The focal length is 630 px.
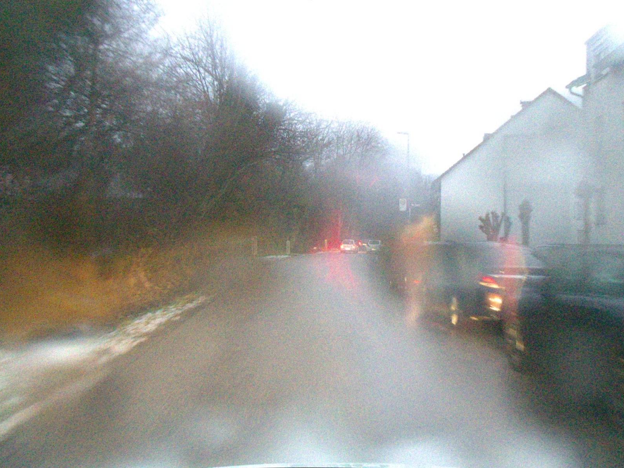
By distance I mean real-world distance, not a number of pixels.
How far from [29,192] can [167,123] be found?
6.38 m

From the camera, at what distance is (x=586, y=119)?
2666 cm

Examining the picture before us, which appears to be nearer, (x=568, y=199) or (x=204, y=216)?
(x=204, y=216)

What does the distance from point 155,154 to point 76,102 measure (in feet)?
16.3

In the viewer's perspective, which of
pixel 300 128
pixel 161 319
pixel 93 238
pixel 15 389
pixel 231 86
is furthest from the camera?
pixel 300 128

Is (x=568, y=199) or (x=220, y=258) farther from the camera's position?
(x=568, y=199)

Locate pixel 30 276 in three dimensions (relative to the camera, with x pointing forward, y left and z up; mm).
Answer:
(10573, 4738, -683)

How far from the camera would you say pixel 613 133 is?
79.6ft

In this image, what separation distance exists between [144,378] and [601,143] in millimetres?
23994

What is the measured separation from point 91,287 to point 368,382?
8654 mm

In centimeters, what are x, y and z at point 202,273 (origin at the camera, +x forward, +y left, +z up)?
(2844, 493, -168)

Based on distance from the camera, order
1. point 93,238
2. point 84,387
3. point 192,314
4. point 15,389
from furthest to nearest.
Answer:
point 93,238, point 192,314, point 84,387, point 15,389

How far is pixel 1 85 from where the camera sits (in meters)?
10.8

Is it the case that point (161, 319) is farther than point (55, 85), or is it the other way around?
point (55, 85)

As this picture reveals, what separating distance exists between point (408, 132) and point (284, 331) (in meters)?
29.7

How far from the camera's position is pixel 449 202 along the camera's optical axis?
4125cm

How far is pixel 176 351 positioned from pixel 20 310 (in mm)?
3429

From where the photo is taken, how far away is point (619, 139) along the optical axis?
2377 centimetres

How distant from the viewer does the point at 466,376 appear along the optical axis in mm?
7046

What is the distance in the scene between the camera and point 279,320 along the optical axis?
10.7m

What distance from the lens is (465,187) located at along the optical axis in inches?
1619

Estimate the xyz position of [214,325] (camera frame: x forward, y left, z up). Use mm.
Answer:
(10231, 1584, -1416)

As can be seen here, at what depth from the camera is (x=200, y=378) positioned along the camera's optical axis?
6985 mm
